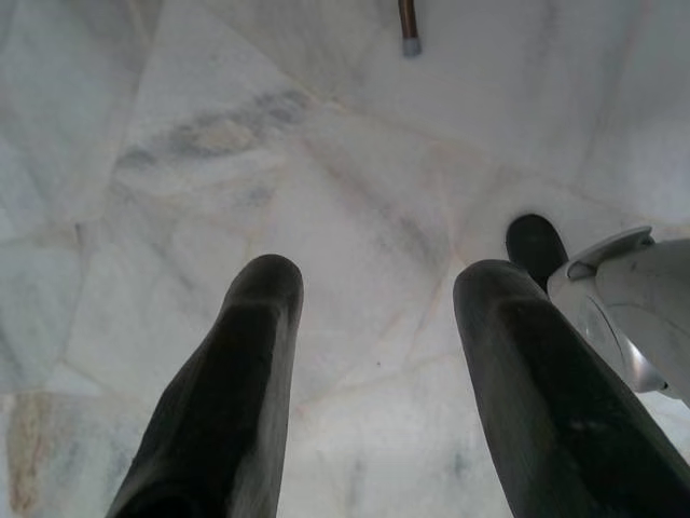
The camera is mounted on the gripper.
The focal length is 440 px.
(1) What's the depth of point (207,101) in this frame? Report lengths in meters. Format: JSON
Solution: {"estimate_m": 0.713}
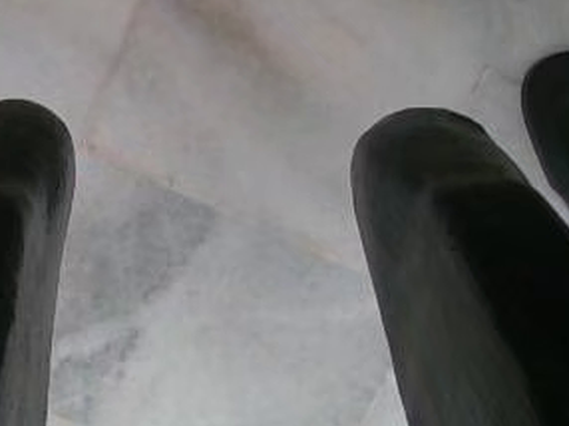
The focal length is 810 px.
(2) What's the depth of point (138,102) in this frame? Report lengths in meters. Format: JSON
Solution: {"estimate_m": 0.683}
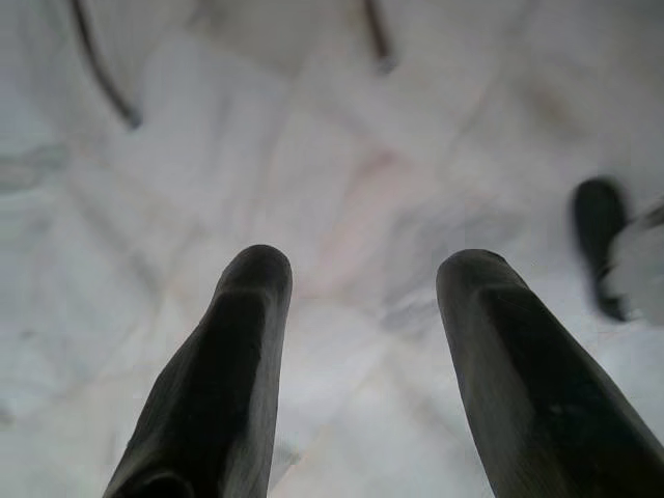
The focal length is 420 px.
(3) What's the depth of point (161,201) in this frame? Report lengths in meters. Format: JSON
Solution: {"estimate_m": 0.793}
